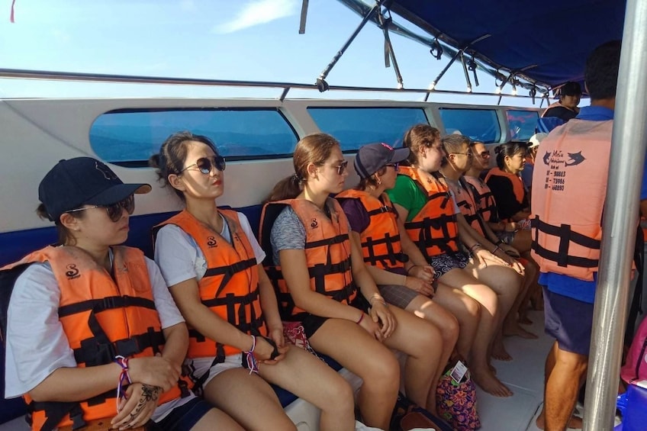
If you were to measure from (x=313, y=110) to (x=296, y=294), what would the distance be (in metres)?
1.64

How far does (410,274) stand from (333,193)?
2.28 feet

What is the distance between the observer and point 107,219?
1.52m

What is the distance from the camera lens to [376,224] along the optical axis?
2691mm

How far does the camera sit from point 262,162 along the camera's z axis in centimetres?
269

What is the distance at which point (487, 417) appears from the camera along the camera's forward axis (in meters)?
2.32

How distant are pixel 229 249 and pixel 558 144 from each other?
135cm

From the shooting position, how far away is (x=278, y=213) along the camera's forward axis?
7.54ft

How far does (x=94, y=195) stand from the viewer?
4.90 feet

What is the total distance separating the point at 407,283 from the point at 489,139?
14.3 feet

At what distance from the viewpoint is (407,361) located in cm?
223

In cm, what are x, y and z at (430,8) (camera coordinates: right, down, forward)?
(77, -149, 331)

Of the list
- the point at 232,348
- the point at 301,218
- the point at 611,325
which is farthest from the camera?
the point at 301,218

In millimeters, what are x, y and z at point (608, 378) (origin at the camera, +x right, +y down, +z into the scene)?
(482, 276, 780)

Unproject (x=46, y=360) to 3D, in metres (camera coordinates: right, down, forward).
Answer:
(-0.78, 0.41, 1.30)

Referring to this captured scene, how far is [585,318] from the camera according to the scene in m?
1.77

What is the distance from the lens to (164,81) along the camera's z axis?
2328mm

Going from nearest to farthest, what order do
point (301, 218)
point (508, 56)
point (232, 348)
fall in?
point (232, 348), point (301, 218), point (508, 56)

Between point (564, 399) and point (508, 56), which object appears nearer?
point (564, 399)

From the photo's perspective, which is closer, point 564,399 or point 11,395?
point 11,395

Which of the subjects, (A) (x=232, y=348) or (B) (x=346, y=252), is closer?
(A) (x=232, y=348)

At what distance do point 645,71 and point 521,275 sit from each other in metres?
2.58

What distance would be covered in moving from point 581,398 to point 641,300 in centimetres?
59
